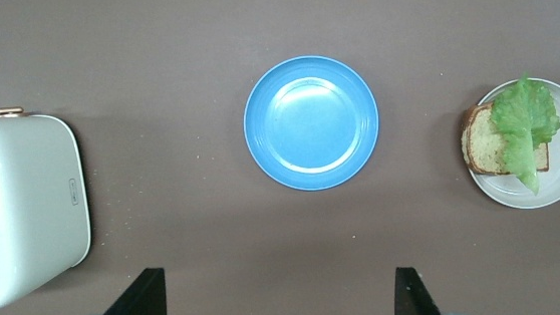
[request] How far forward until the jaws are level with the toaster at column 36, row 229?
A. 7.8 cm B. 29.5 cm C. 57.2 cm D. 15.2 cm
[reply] B
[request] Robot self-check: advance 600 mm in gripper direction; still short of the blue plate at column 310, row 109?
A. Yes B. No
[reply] B
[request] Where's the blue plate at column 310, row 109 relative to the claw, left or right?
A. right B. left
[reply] A
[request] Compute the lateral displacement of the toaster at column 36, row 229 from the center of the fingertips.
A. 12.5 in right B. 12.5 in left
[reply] B
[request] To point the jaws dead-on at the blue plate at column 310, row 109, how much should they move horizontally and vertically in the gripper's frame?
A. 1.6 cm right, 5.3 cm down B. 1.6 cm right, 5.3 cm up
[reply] B
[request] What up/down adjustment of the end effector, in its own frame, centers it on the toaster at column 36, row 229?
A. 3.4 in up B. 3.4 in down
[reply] B
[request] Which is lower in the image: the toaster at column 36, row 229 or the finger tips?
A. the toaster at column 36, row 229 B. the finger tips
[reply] B
